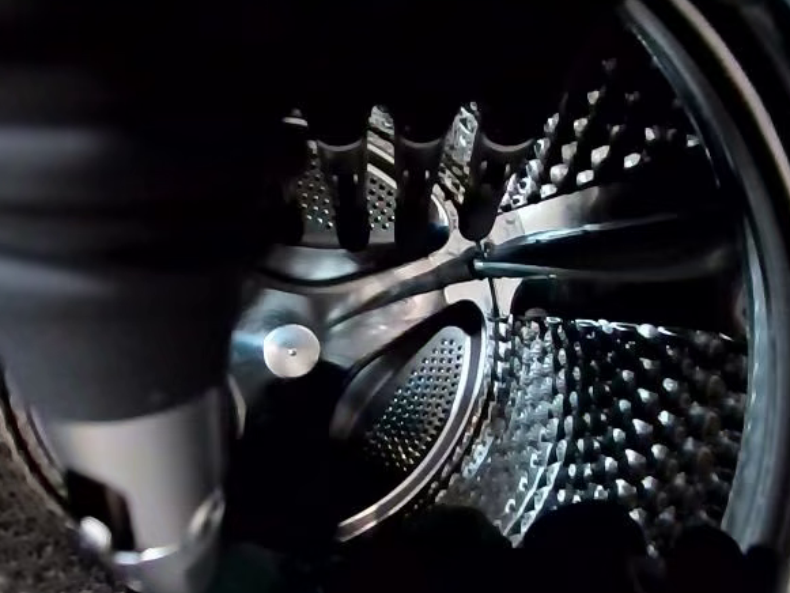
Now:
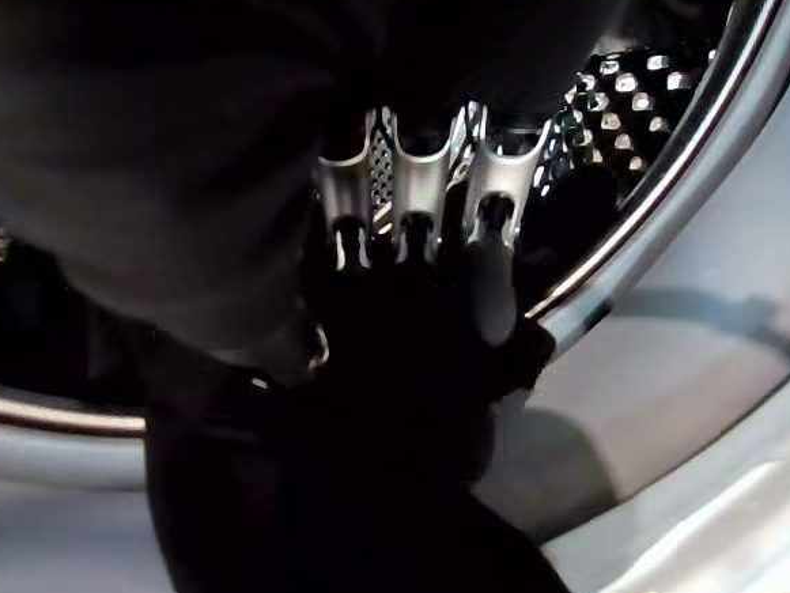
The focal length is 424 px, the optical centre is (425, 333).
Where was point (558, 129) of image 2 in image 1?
moved
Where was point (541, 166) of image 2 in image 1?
moved
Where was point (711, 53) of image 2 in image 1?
moved
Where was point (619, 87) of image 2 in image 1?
moved
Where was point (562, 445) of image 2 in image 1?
out of view
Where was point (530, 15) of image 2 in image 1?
on the gripper
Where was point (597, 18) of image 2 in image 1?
on the gripper
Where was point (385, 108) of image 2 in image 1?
moved
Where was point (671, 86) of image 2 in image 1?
moved
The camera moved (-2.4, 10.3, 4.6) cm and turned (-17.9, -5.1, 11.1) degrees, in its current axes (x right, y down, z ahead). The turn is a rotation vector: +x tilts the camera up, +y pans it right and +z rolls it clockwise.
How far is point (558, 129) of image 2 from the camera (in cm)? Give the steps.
Match in image 1: it moved, so can't triangulate
Depth ≈ 5.9 cm
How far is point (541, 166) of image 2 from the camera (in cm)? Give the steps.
Match in image 1: it moved, so can't triangulate
Depth ≈ 6.5 cm
